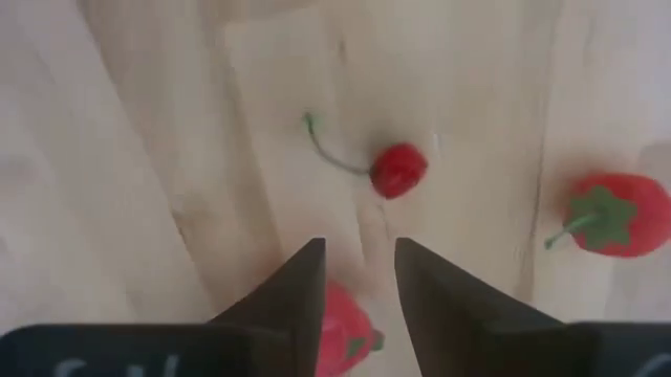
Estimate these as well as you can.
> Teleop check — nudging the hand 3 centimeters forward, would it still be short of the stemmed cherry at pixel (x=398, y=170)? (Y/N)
Y
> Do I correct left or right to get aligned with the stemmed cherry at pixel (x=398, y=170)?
Right, judging by the image.
